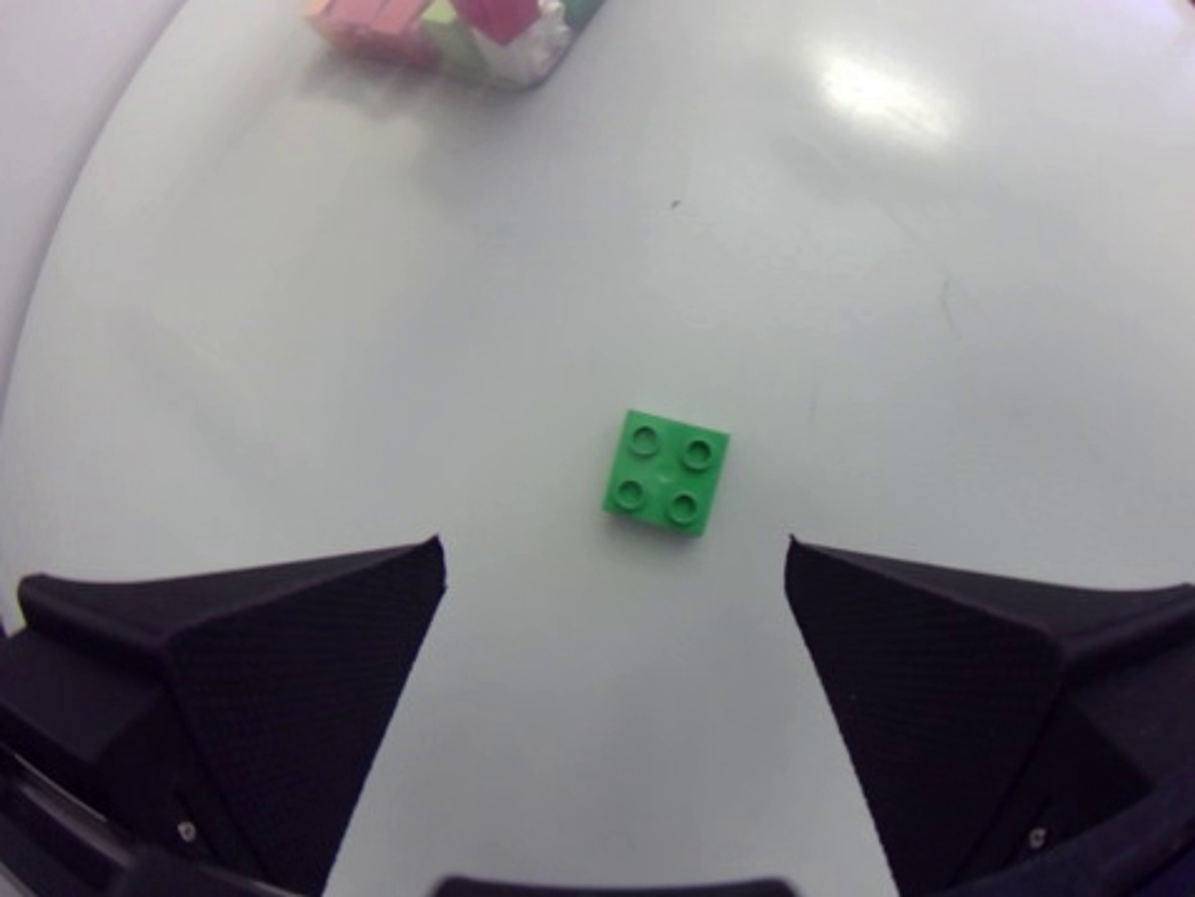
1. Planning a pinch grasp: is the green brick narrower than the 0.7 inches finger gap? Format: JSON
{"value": false}
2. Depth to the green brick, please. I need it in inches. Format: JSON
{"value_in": 7}
